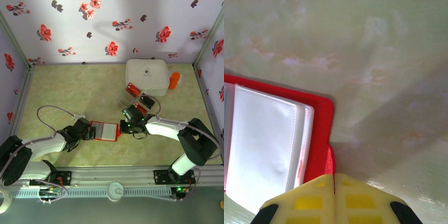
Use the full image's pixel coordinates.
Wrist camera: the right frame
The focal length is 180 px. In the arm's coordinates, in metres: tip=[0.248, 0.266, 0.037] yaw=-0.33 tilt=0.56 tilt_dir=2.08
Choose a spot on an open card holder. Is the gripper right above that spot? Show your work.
Open card holder: at (320, 121)
Spot straight below the gripper: (351, 166)
Error right in the image ≈ -0.020 m
Error up in the image ≈ 0.029 m
Image right, in the arm's axes = (cos(yaw), sin(yaw)) = (cos(-0.33), sin(-0.33)) = (0.946, -0.324)
Image up, in the arm's axes = (-sin(yaw), cos(yaw)) = (0.324, 0.946)
Move = error right · image right + error up · image up = -0.020 · (0.946, -0.324) + 0.029 · (0.324, 0.946) = (-0.010, 0.034) m
Goal = tip + move = (0.248, 0.266) + (-0.010, 0.034) = (0.238, 0.300) m
Distance to move = √((-0.010)² + 0.034²) = 0.035 m
Lined up (within 0.02 m)? 0.035 ≥ 0.02, so no
